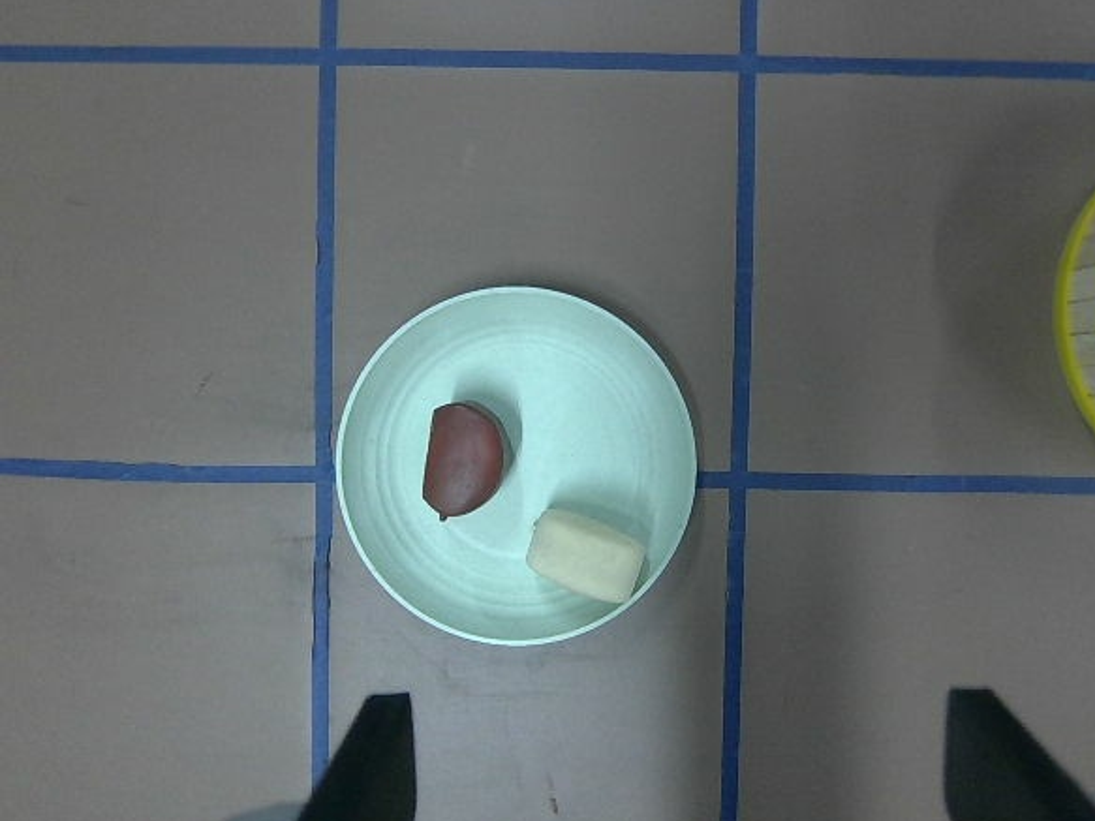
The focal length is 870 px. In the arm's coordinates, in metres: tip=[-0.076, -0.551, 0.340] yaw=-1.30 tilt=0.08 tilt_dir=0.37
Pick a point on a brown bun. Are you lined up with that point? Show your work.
Brown bun: pixel (464, 463)
Going straight down, the gripper lands at: (632, 480)
Offset right in the picture: about -0.091 m
Offset up in the picture: about 0.015 m
Picture right, in the arm's axes = (cos(yaw), sin(yaw)) = (cos(-1.30), sin(-1.30)) = (0.267, -0.964)
Picture up, in the arm's axes = (-sin(yaw), cos(yaw)) = (0.964, 0.267)
Move = offset right * picture right + offset up * picture up = -0.091 * (0.267, -0.964) + 0.015 * (0.964, 0.267) = (-0.010, 0.092) m
Goal = tip + move = (-0.076, -0.551) + (-0.010, 0.092) = (-0.086, -0.459) m
Distance to move = sqrt((-0.010)^2 + 0.092^2) = 0.093 m
Lined up (within 0.02 m)? 0.093 >= 0.02, so no
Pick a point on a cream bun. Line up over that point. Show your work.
Cream bun: pixel (586, 555)
Going straight down, the gripper lands at: (632, 480)
Offset right in the picture: about -0.025 m
Offset up in the picture: about -0.034 m
Picture right, in the arm's axes = (cos(yaw), sin(yaw)) = (cos(-1.30), sin(-1.30)) = (0.267, -0.964)
Picture up, in the arm's axes = (-sin(yaw), cos(yaw)) = (0.964, 0.267)
Move = offset right * picture right + offset up * picture up = -0.025 * (0.267, -0.964) + (-0.034) * (0.964, 0.267) = (-0.039, 0.015) m
Goal = tip + move = (-0.076, -0.551) + (-0.039, 0.015) = (-0.115, -0.536) m
Distance to move = sqrt((-0.039)^2 + 0.015^2) = 0.042 m
Already lined up (within 0.02 m)? 0.042 >= 0.02, so no
